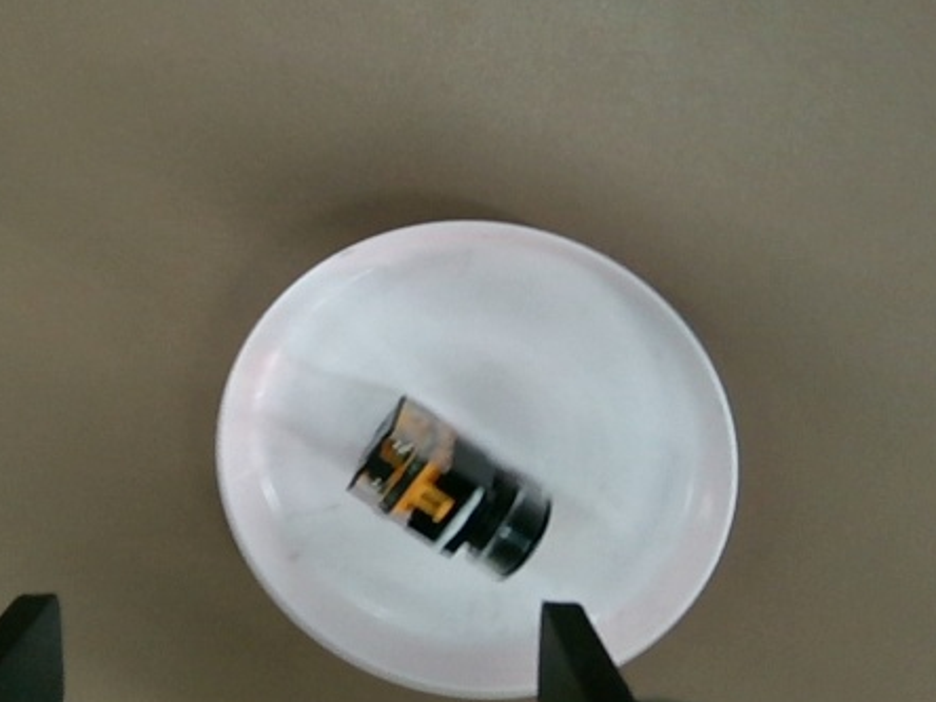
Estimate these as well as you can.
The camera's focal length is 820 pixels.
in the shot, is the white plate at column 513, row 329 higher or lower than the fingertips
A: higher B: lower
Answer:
A
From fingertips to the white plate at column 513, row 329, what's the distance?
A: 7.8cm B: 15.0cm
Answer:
B
